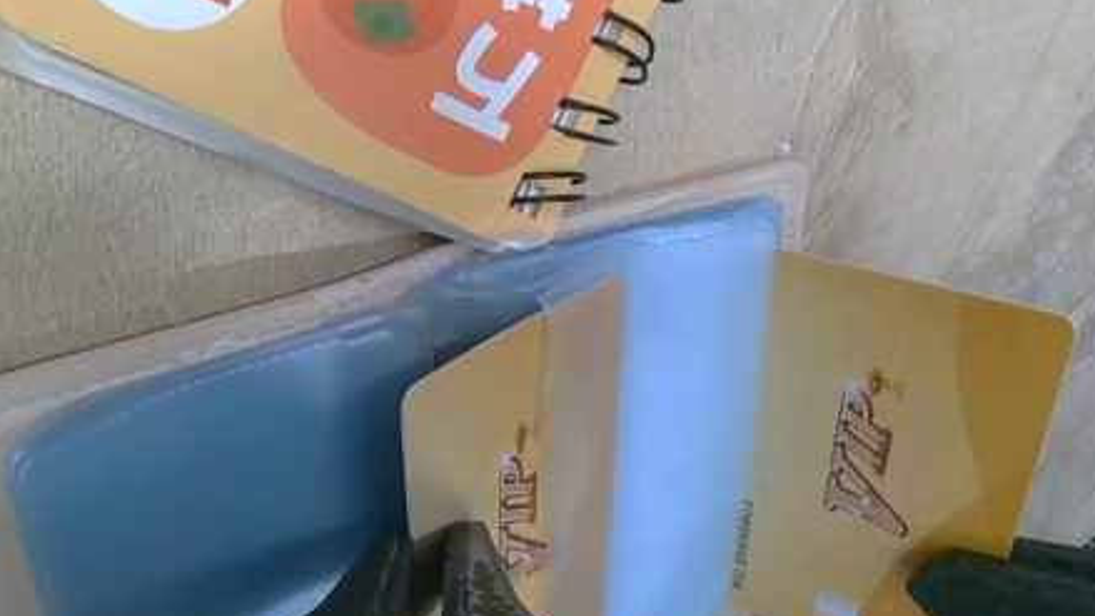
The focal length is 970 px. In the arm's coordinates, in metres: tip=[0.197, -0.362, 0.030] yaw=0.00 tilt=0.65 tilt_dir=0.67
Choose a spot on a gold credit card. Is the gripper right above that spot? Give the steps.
Gold credit card: at (899, 472)
Where the gripper would land: (402, 511)
Offset right in the image ≈ 0.086 m
Offset up in the image ≈ -0.004 m
Image right, in the arm's axes = (cos(yaw), sin(yaw)) = (cos(0.00), sin(0.00)) = (1.000, 0.000)
Image up, in the arm's axes = (-sin(yaw), cos(yaw)) = (0.000, 1.000)
Move = offset right * image right + offset up * image up = 0.086 * (1.000, 0.000) + (-0.004) * (0.000, 1.000) = (0.086, -0.004) m
Target = tip + move = (0.197, -0.362) + (0.086, -0.004) = (0.283, -0.366) m
Distance to move = sqrt(0.086^2 + (-0.004)^2) = 0.086 m
Lined up (within 0.02 m)? 0.086 >= 0.02, so no
